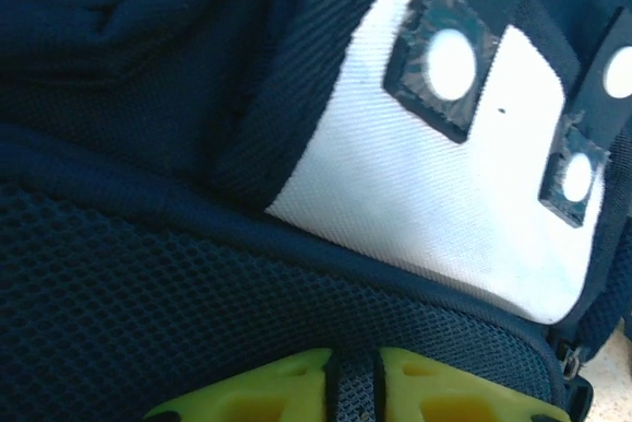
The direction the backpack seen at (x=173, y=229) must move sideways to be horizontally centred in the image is right.
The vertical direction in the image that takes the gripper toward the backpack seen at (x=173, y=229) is up.
